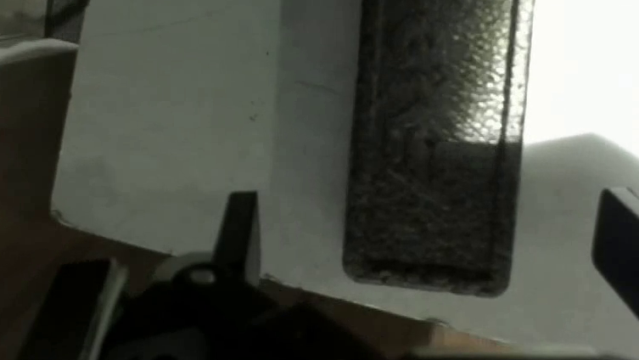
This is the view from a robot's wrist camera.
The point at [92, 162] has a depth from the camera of 0.23 meters.
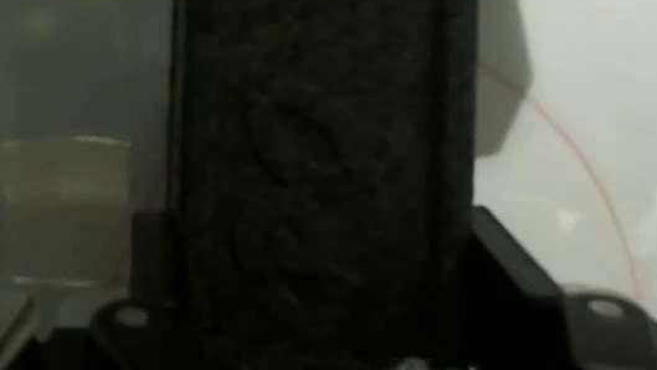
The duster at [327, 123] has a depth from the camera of 0.16 meters.
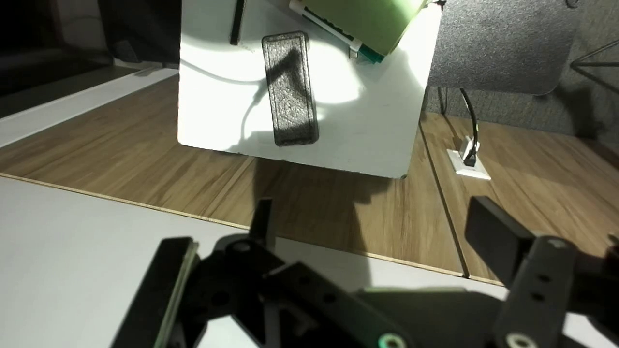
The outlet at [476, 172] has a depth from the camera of 0.87 meters.
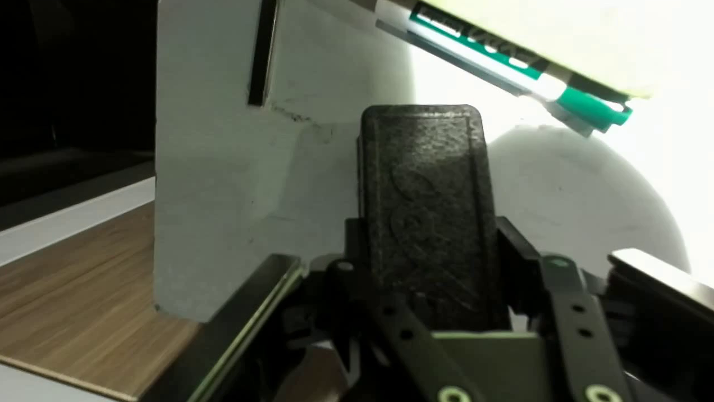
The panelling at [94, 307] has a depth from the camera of 0.56 meters.
